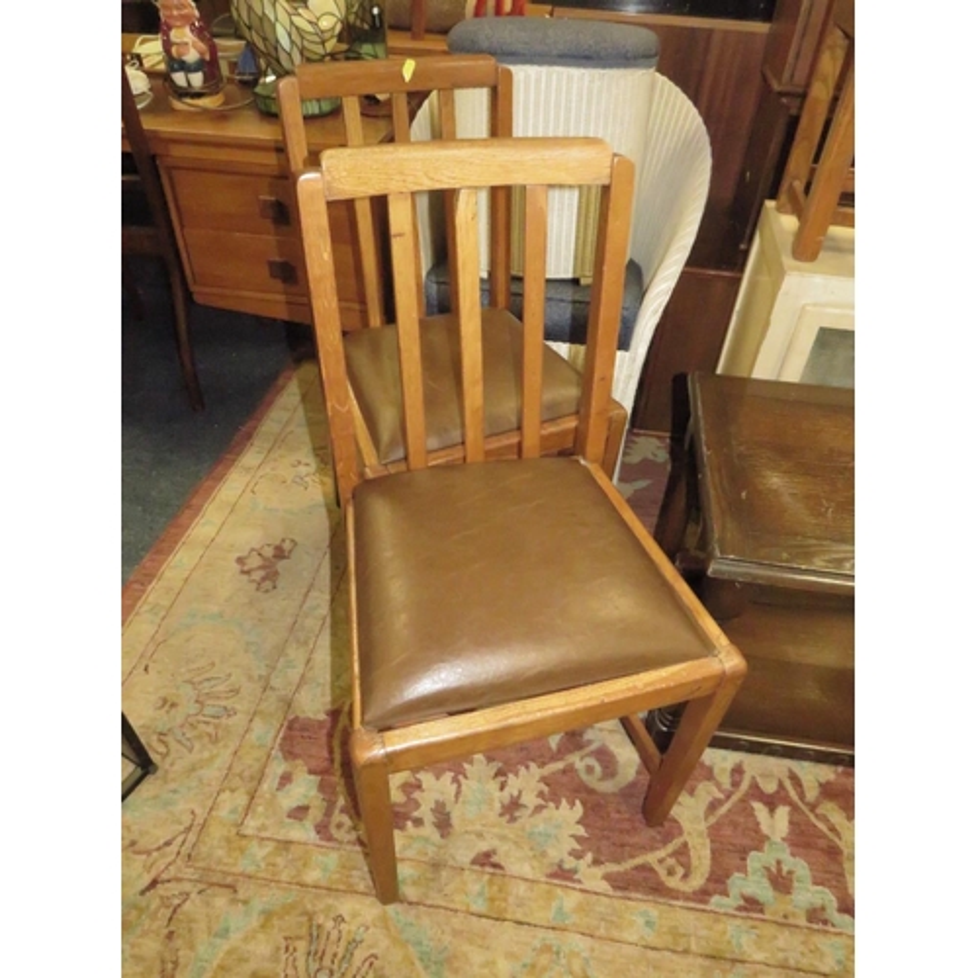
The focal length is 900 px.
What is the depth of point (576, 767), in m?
1.44
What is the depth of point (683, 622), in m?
1.09
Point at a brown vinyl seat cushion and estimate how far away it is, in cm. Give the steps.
Position in the image: (503, 591)
Opposite edges: (358, 587), (671, 591)
Span in pixels = √((671 - 358)² + (591 - 587)²) = 313 px
Real span ≈ 37.7 cm
Depth = focal length · real span / span in pixels = 900 · 37.7 / 313 = 108.4 cm
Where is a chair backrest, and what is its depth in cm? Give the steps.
Position in the image: (466, 315)
Opposite edges: (345, 499), (536, 139)
Span in pixels = √((536 - 345)² + (499 - 139)²) = 408 px
Real span ≈ 48.8 cm
Depth = focal length · real span / span in pixels = 900 · 48.8 / 408 = 107.6 cm
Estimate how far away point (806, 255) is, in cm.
150.4
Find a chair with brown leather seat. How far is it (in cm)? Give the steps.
Position in the image: (497, 533)
Opposite edges: (444, 145), (533, 738)
Span in pixels = √((533 - 444)² + (738 - 145)²) = 600 px
Real span ≈ 71.9 cm
Depth = focal length · real span / span in pixels = 900 · 71.9 / 600 = 107.9 cm
